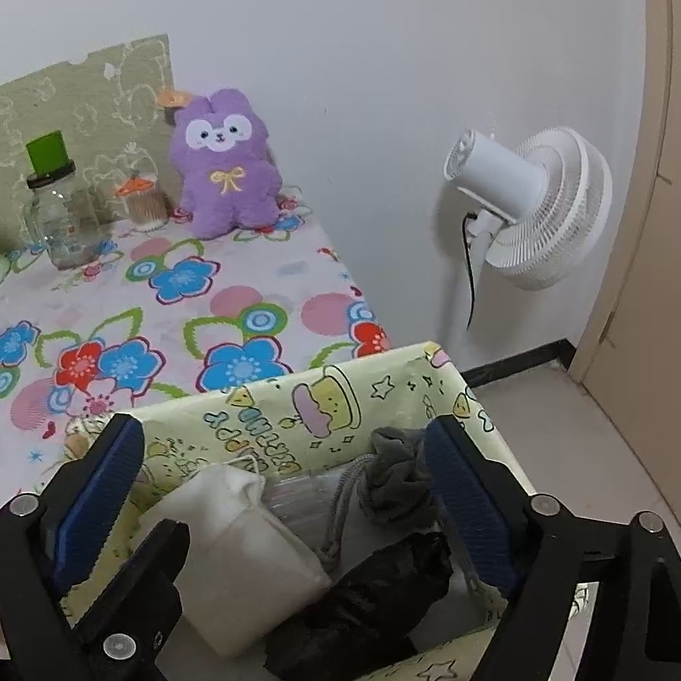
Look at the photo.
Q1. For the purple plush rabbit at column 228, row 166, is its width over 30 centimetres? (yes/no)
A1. No

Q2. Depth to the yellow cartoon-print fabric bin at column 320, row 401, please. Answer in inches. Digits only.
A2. 8.0

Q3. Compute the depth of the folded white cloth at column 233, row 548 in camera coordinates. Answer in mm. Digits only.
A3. 171

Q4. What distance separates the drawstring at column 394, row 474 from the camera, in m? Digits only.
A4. 0.182

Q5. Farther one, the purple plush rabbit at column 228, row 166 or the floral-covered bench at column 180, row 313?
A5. purple plush rabbit

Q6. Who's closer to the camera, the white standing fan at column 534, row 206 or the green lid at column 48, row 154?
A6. green lid

